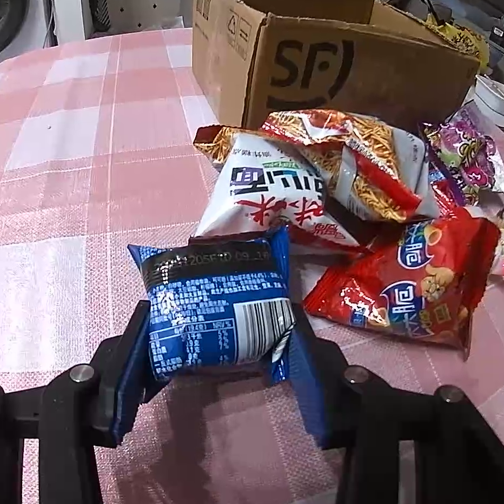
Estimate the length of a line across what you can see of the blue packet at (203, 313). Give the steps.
Physical size ~ 5.1 cm
Opposite edges: (149, 320), (290, 303)
Size in pixels = sqrt((290 - 149)**2 + (320 - 303)**2) = 142 px
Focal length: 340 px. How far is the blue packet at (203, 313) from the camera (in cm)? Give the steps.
Distance = focal length * physical size / size in pixels = 340 * 5.1 / 142 = 12.2 cm
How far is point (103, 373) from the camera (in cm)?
7.9
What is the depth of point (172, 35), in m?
0.466
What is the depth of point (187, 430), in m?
0.129
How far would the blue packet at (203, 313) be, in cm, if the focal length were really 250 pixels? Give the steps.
Distance = focal length * physical size / size in pixels = 250 * 5.1 / 142 = 9.0 cm
